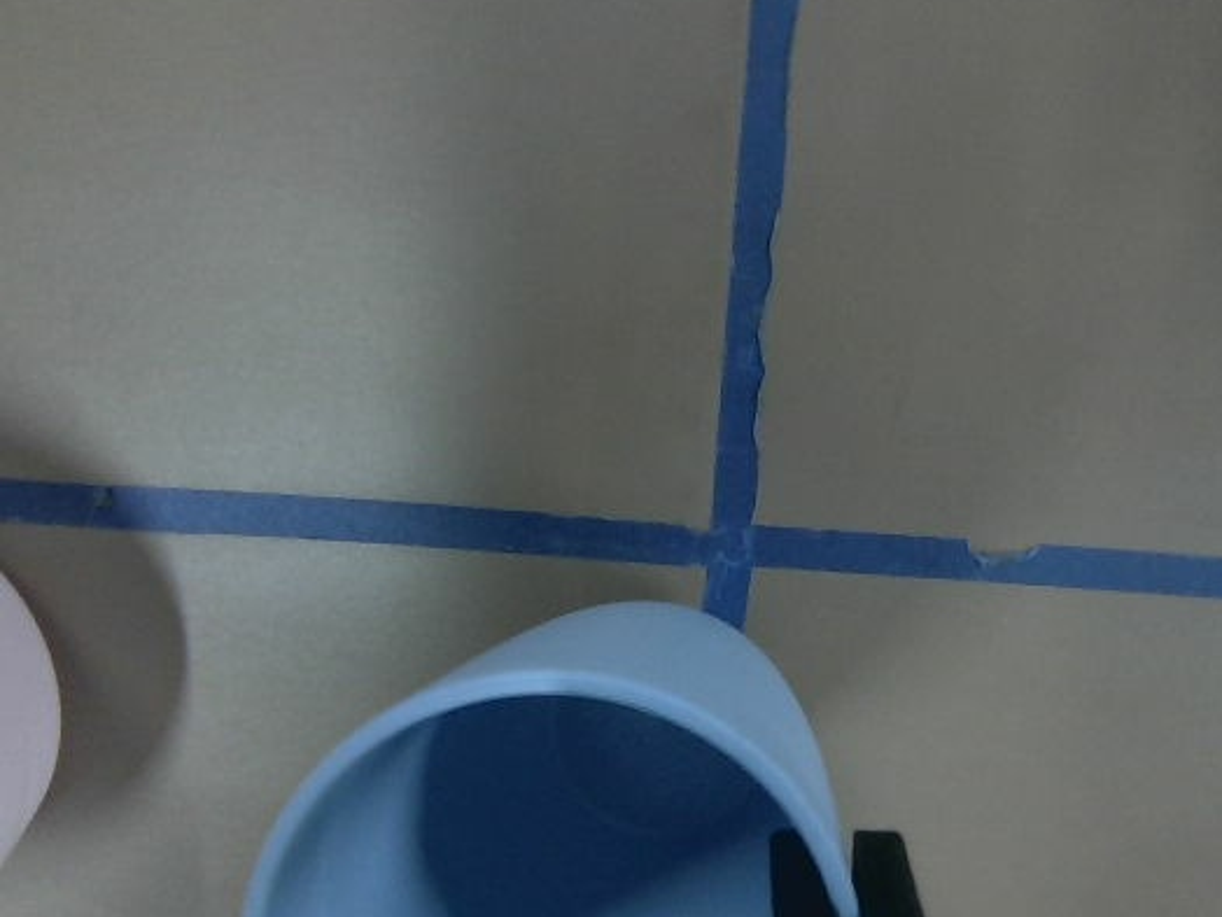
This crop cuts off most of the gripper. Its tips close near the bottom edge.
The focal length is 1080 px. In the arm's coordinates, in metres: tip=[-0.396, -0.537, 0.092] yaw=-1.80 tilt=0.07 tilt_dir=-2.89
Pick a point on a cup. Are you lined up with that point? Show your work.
Cup: at (546, 827)
Where the gripper would land: (804, 736)
Error right in the image ≈ -0.053 m
Error up in the image ≈ -0.018 m
Image right, in the arm's axes = (cos(yaw), sin(yaw)) = (cos(-1.80), sin(-1.80)) = (-0.227, -0.974)
Image up, in the arm's axes = (-sin(yaw), cos(yaw)) = (0.974, -0.227)
Move = error right × image right + error up × image up = -0.053 × (-0.227, -0.974) + (-0.018) × (0.974, -0.227) = (-0.006, 0.056) m
Goal = tip + move = (-0.396, -0.537) + (-0.006, 0.056) = (-0.402, -0.481) m
Length of the move = √((-0.006)² + 0.056²) = 0.056 m
Lined up (within 0.02 m)? 0.056 ≥ 0.02, so no
